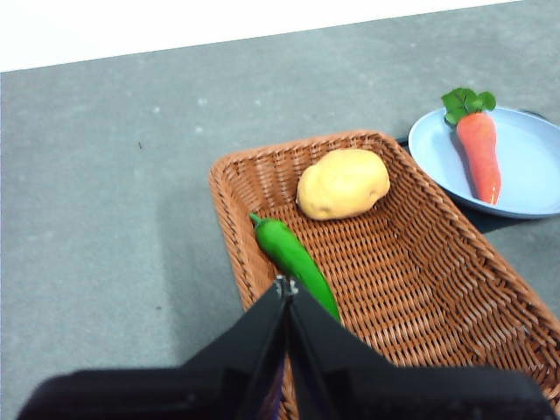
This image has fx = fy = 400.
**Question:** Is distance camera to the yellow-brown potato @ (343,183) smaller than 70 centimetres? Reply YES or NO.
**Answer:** YES.

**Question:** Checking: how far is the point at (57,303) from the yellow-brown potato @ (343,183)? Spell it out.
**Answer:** Twenty-seven centimetres.

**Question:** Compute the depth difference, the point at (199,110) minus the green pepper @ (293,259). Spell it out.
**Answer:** Twenty-three centimetres.

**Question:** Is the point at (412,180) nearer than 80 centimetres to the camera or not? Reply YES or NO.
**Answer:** YES.

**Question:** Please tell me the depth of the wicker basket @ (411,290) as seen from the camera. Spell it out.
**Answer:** Thirty-four centimetres.

